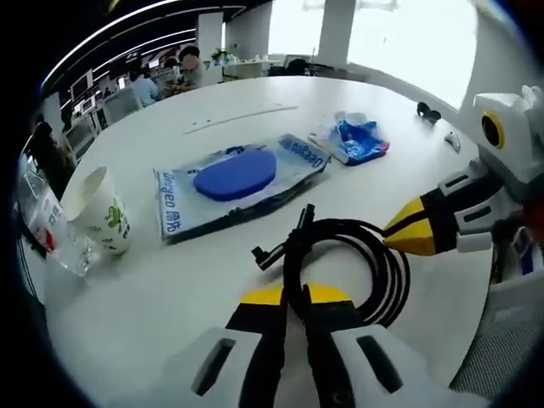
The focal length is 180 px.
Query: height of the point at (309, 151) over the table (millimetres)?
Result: Around 24 mm
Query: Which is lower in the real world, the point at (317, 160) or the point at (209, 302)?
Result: The point at (209, 302)
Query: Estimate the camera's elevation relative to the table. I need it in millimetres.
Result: Around 148 mm
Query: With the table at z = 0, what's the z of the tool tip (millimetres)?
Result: Around 21 mm
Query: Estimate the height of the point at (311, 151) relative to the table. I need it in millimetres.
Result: Around 25 mm
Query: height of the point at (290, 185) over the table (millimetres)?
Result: Around 17 mm
